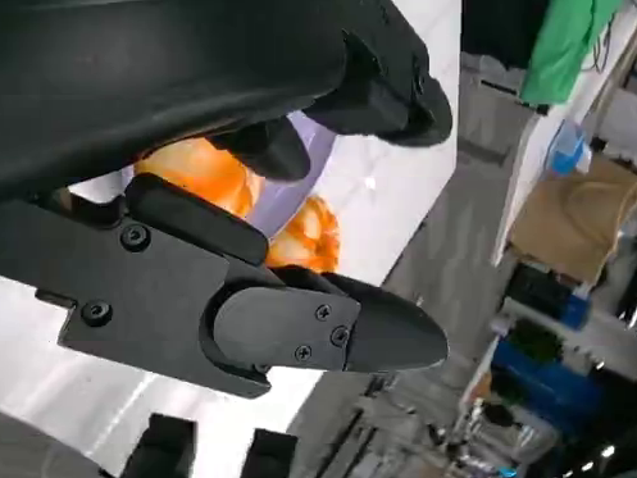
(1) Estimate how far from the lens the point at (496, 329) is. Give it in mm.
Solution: Roughly 6070 mm
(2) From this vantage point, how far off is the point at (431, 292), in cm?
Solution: Roughly 345.0 cm
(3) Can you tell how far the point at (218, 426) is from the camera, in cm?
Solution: Roughly 51.6 cm
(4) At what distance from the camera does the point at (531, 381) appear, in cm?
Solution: Roughly 566.6 cm
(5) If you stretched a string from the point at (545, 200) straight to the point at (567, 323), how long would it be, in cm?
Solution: Roughly 502.6 cm
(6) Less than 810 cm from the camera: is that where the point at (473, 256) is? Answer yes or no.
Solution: Yes
